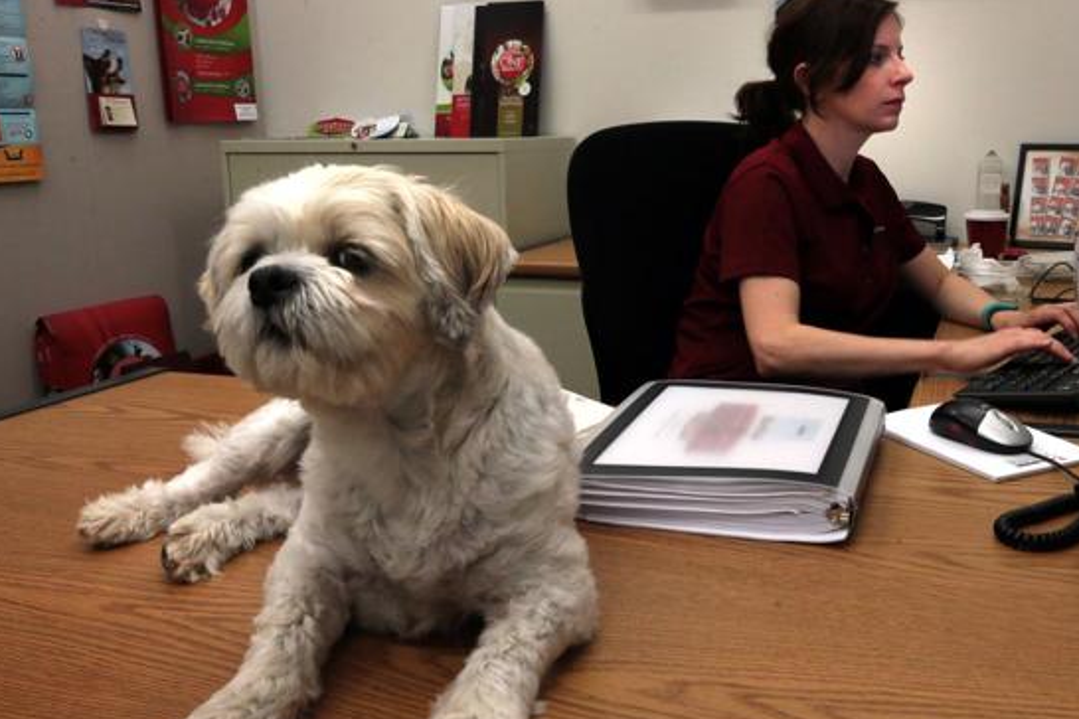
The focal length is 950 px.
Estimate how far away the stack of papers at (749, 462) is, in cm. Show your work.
Opposite edges: (586, 446), (871, 471)
True size ≈ 27.0 cm
Apparent size = √((871 - 586)² + (471 - 446)²) = 286 px
Depth = focal length × true size / apparent size = 950 × 27.0 / 286 = 89.7 cm
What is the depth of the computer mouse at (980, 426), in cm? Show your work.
Opposite edges: (932, 411), (1032, 444)
True size ≈ 11.5 cm
Apparent size = √((1032 - 932)² + (444 - 411)²) = 105 px
Depth = focal length × true size / apparent size = 950 × 11.5 / 105 = 104.0 cm
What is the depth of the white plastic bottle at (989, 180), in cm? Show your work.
Opposite edges: (993, 149), (991, 210)
True size ≈ 17.5 cm
Apparent size = √((993 - 991)² + (210 - 149)²) = 61 px
Depth = focal length × true size / apparent size = 950 × 17.5 / 61 = 272.5 cm
